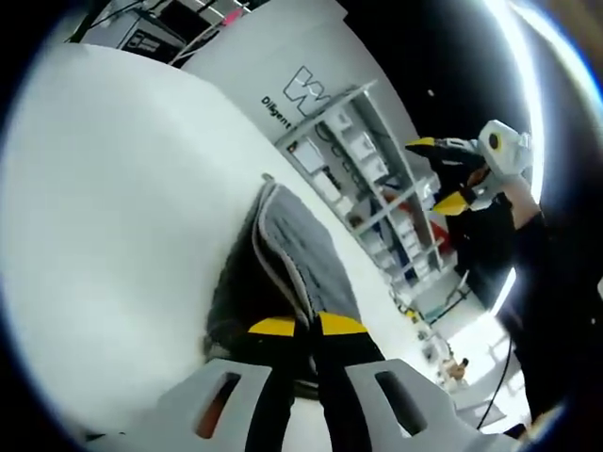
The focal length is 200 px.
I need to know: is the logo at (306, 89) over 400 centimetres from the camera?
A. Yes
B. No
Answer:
B
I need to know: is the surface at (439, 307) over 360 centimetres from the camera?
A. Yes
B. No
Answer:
B
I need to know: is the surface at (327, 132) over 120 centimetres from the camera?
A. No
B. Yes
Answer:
B
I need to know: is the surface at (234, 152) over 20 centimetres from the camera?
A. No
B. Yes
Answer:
B
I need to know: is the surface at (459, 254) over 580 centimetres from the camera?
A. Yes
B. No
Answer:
B
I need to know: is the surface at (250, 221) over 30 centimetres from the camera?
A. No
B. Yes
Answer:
A
